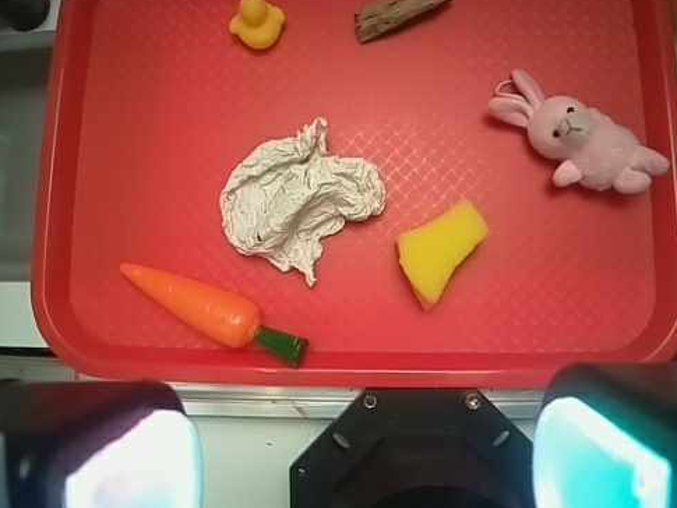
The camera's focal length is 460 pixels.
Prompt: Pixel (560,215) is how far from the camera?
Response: That's 29.2cm.

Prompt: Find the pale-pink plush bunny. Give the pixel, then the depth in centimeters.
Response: (579,138), 25.8cm

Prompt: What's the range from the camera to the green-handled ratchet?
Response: This image doesn't seem to have a green-handled ratchet in it.

